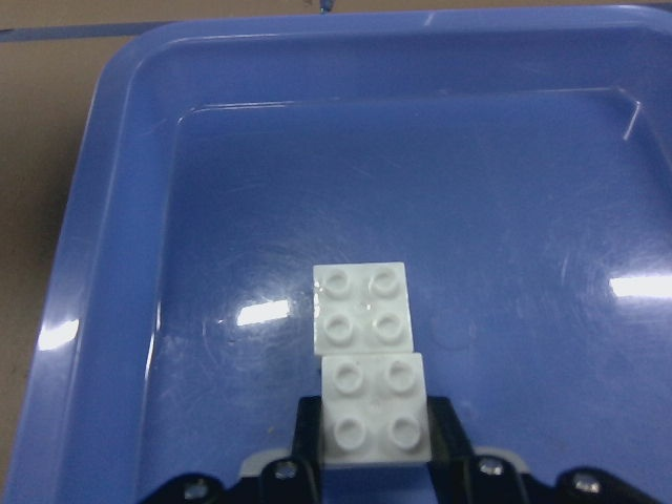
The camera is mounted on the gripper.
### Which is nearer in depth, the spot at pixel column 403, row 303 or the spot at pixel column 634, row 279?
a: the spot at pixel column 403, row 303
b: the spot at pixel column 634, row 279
a

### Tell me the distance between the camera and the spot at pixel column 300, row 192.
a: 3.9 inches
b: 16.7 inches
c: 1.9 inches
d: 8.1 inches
d

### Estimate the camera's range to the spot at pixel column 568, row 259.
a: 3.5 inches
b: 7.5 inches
b

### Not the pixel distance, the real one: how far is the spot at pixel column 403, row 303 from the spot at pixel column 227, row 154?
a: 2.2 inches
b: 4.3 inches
b

